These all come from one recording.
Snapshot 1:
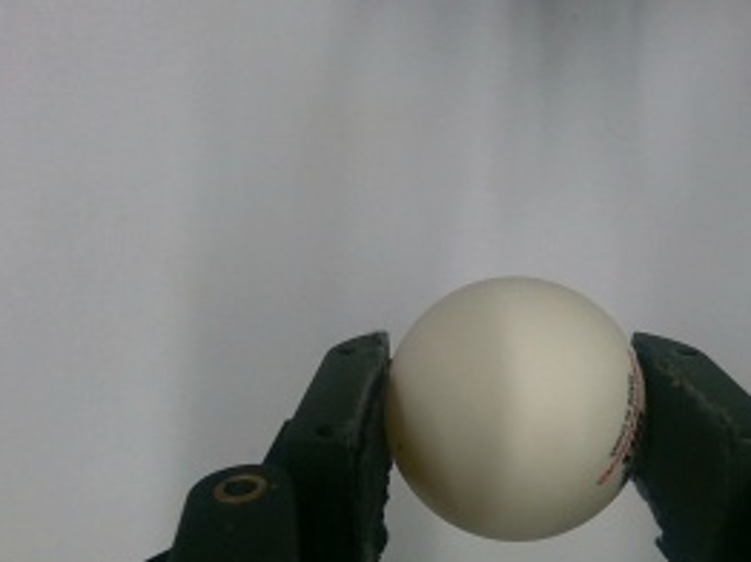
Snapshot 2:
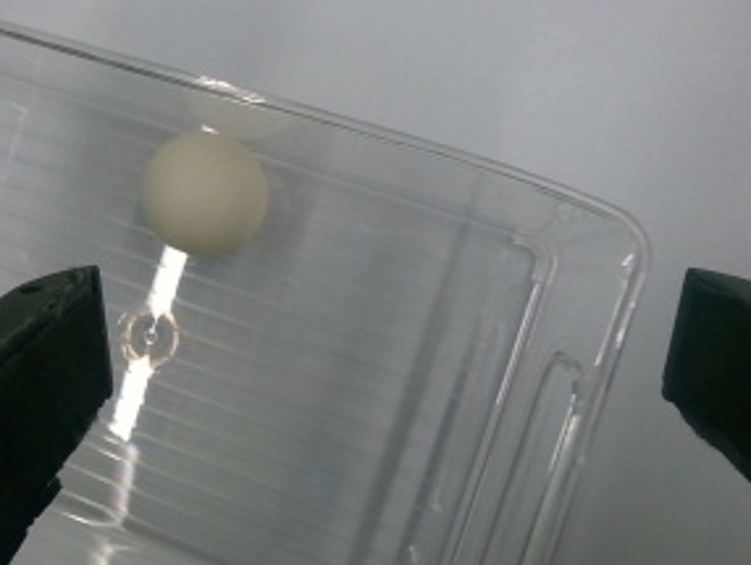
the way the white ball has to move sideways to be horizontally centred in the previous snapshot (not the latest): left.
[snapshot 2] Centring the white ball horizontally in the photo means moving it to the right.
